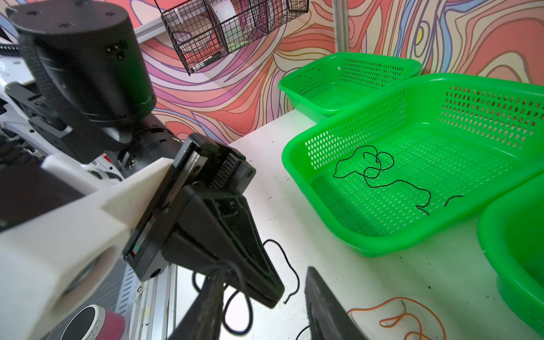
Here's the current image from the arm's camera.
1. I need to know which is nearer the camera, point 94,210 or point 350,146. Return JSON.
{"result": "point 94,210"}
